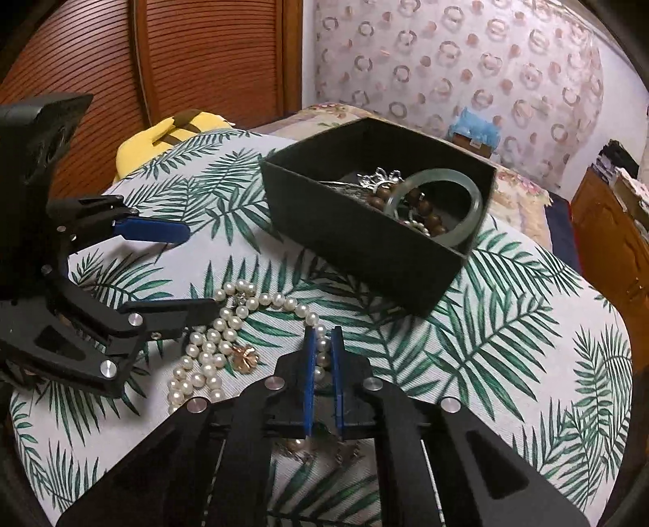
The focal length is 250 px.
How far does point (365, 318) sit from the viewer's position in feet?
0.459

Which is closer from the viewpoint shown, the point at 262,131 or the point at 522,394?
the point at 522,394

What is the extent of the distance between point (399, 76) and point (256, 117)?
1.231 m

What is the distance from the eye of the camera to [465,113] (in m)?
1.352

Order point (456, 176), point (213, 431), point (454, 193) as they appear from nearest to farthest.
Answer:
point (213, 431) → point (456, 176) → point (454, 193)

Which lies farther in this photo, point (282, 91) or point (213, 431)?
point (282, 91)

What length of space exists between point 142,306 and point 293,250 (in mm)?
104

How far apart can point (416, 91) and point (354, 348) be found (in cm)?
204.3

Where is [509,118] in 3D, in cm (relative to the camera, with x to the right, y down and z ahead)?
(135.1, -112.7, 116.2)

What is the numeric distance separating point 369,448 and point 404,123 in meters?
2.121

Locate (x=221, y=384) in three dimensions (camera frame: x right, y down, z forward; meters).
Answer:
(-0.053, 0.058, 0.114)

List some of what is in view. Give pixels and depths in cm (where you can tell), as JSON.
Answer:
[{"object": "black box", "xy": [365, 243], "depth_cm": 12.8}, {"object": "green bangle", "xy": [442, 203]}, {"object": "pearl necklace", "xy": [227, 324]}, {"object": "yellow plush toy", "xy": [162, 138], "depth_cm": 49.9}]

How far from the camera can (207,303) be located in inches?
4.73

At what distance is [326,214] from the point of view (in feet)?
0.437

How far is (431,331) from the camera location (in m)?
0.134

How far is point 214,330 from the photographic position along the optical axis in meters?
0.130

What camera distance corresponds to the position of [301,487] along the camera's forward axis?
3.28 inches

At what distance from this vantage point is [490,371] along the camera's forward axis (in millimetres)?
116
